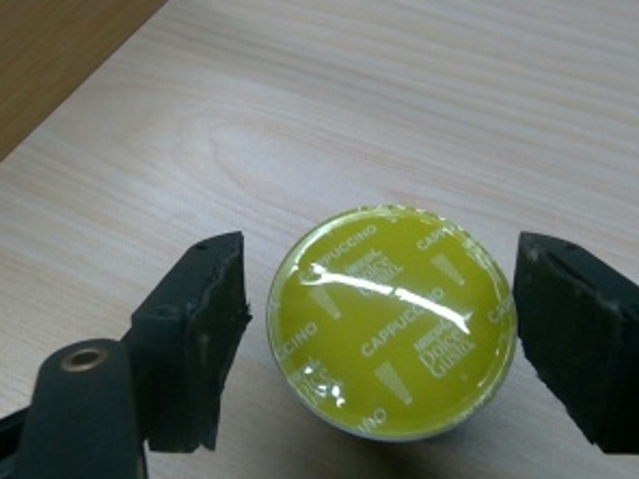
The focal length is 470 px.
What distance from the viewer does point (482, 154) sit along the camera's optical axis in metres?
0.17

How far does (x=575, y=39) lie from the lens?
20.1 centimetres

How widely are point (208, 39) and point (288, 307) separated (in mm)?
155

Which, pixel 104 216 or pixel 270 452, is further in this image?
pixel 104 216

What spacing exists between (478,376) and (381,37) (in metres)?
0.17

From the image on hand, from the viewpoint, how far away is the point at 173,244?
150mm

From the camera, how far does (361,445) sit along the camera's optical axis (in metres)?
0.12

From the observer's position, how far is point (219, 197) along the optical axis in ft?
0.52

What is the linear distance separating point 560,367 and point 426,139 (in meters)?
0.11

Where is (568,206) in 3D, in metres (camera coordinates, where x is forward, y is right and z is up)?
(0.157, 0.086, 0.011)

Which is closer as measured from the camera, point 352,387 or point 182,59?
point 352,387

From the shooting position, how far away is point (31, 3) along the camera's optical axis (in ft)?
0.51

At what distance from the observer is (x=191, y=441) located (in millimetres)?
71

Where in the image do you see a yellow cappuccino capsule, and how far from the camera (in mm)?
(391, 320), 83 mm

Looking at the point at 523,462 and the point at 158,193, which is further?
the point at 158,193

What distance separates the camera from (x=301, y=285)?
88mm

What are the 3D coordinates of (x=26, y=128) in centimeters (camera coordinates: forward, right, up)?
(17.1, -10.5, 4.0)

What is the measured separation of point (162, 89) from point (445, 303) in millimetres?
149
